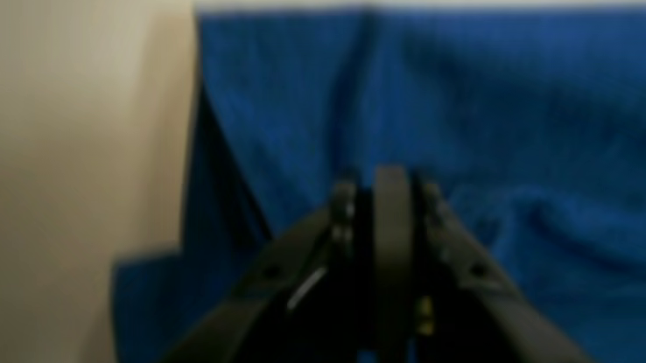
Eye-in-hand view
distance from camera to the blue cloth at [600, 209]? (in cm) 17.1
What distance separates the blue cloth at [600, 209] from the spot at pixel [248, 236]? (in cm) 13.5
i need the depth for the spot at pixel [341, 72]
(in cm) 18.9
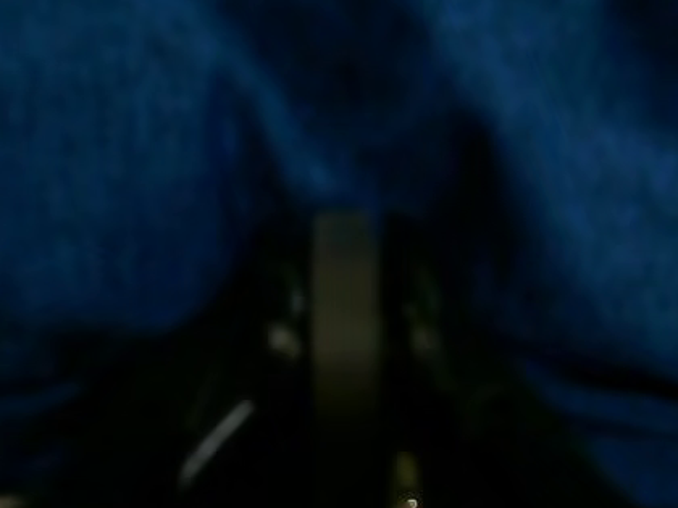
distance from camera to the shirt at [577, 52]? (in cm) 11.8
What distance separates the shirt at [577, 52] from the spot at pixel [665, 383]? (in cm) 4.5
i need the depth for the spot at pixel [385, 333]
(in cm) 9.9
